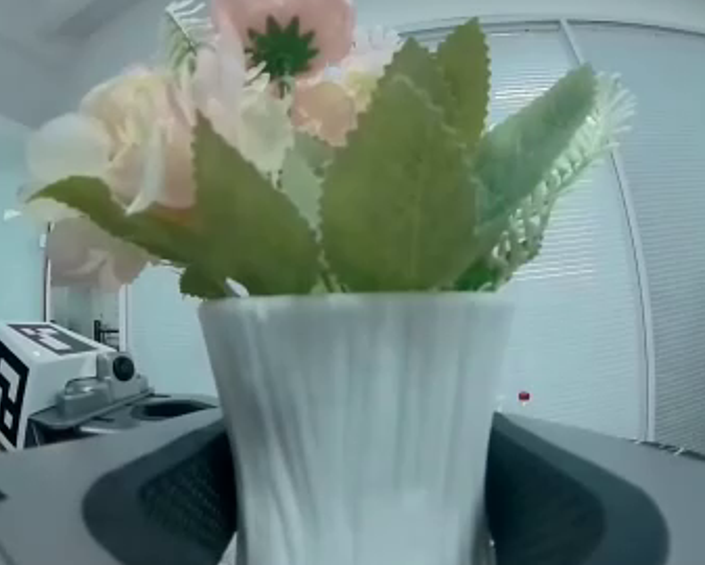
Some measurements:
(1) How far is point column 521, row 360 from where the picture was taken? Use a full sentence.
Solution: In camera coordinates, point column 521, row 360 has a depth of 1.022 metres.
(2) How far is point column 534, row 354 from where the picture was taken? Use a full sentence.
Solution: In camera coordinates, point column 534, row 354 has a depth of 1.013 metres.
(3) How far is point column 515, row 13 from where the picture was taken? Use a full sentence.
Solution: In camera coordinates, point column 515, row 13 has a depth of 1.042 metres.
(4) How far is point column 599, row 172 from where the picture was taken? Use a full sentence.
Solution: In camera coordinates, point column 599, row 172 has a depth of 0.969 metres.
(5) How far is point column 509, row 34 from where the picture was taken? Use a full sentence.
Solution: In camera coordinates, point column 509, row 34 has a depth of 1.093 metres.
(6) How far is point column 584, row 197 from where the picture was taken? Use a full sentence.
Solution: In camera coordinates, point column 584, row 197 has a depth of 0.985 metres.
